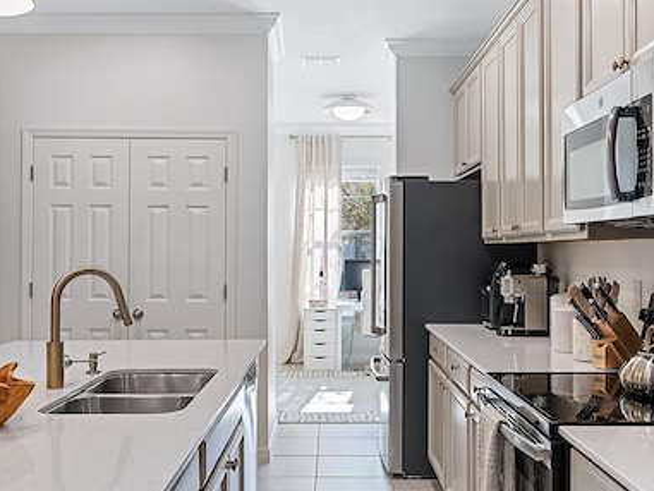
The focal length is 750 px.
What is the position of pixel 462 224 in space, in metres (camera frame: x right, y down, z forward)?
(0.78, -0.12, 4.28)

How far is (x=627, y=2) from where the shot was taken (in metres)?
2.19

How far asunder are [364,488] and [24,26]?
11.2ft

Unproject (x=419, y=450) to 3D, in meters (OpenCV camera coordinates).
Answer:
(0.54, 1.18, 4.32)

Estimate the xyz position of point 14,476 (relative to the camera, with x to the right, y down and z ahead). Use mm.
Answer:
(-583, 431, 1395)

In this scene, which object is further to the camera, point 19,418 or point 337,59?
point 337,59

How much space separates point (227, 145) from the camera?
15.3 feet

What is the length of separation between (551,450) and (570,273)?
2.07 meters

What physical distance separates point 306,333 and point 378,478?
145 inches

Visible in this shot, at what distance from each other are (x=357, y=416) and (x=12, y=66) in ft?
11.5

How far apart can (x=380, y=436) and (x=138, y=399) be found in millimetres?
3097

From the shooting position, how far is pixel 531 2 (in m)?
3.21

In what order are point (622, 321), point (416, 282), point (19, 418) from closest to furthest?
point (19, 418) → point (622, 321) → point (416, 282)

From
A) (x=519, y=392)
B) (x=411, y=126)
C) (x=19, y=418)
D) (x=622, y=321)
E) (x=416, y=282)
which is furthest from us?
(x=411, y=126)

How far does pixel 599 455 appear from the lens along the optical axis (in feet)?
5.19

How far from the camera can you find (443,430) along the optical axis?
12.5 ft

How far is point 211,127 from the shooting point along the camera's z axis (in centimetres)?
467

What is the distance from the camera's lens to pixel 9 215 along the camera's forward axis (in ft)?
15.3

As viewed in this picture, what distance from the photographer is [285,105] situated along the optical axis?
7231 millimetres

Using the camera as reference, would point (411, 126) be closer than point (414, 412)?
No

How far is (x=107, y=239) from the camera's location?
4682 millimetres

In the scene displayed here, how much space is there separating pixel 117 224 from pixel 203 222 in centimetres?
54
